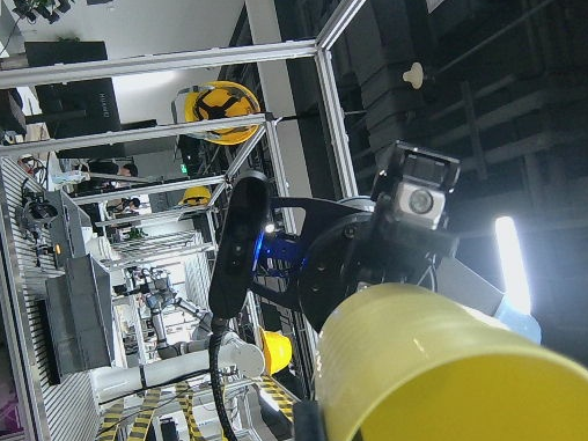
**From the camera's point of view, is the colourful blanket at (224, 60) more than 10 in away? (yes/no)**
The camera can't see the colourful blanket from here.

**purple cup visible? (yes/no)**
no

